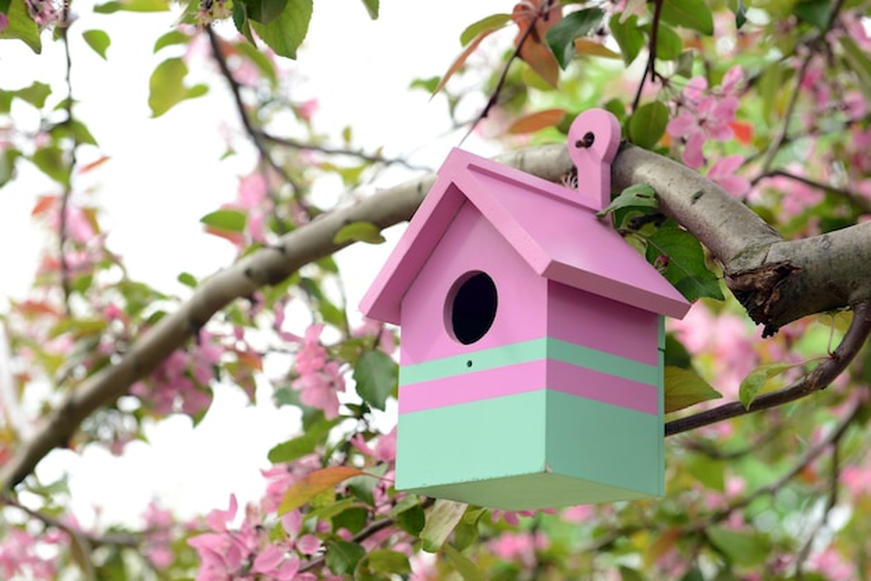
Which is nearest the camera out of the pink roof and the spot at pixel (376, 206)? pink roof
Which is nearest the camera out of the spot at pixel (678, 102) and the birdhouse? birdhouse
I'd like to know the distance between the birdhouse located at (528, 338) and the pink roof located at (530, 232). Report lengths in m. 0.050
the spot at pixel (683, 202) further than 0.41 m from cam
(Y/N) Y.
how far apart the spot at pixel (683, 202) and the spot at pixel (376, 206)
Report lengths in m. 0.295
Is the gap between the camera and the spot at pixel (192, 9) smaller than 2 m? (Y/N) Y.
